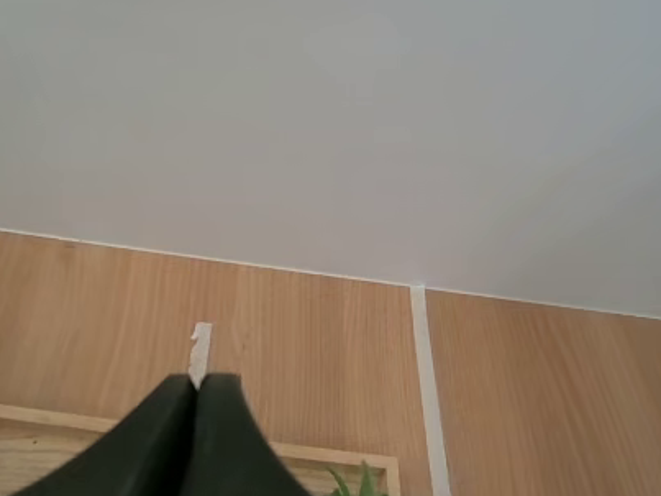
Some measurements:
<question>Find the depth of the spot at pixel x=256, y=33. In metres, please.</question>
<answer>0.333</answer>
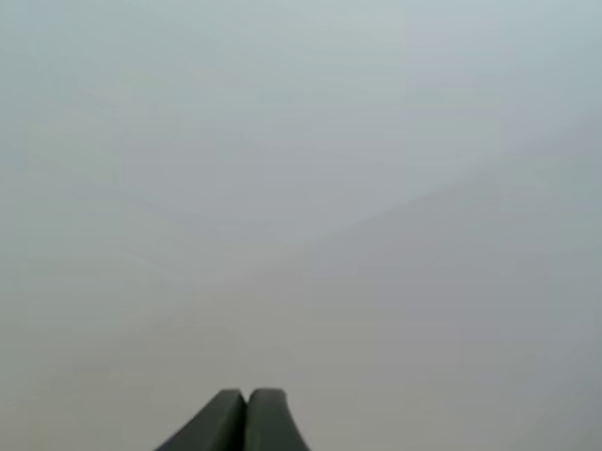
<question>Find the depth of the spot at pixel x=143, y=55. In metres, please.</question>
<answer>0.448</answer>
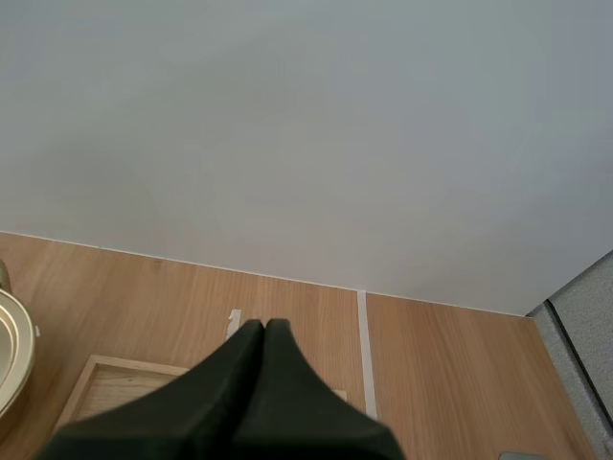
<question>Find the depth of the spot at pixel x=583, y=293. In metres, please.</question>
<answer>0.480</answer>
